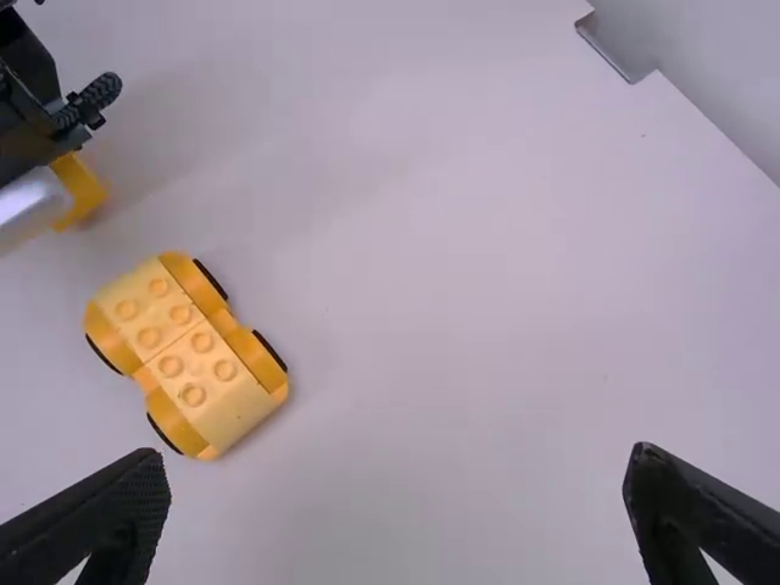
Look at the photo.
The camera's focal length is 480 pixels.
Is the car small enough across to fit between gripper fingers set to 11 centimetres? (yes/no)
yes
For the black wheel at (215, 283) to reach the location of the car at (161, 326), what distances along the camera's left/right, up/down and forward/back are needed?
left by 0.9 centimetres / down by 2.0 centimetres / back by 3.9 centimetres
